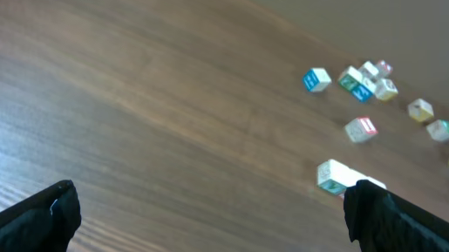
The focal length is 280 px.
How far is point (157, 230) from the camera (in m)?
0.276
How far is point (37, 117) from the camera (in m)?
0.296
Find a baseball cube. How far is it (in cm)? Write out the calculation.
Pixel: (316, 78)
Edges: (306, 86), (326, 73)
Size in the image = √((326 − 306)² + (86 − 73)²) = 24 px
Actual size ≈ 4.2 cm
Depth = focal length × actual size ÷ size in the image = 280 × 4.2 ÷ 24 = 49.0 cm
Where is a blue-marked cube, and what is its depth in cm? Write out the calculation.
Pixel: (364, 91)
Edges: (357, 97), (372, 82)
Size in the image = √((372 − 357)² + (97 − 82)²) = 21 px
Actual size ≈ 4.0 cm
Depth = focal length × actual size ÷ size in the image = 280 × 4.0 ÷ 21 = 53.3 cm
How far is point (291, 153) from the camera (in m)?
0.401
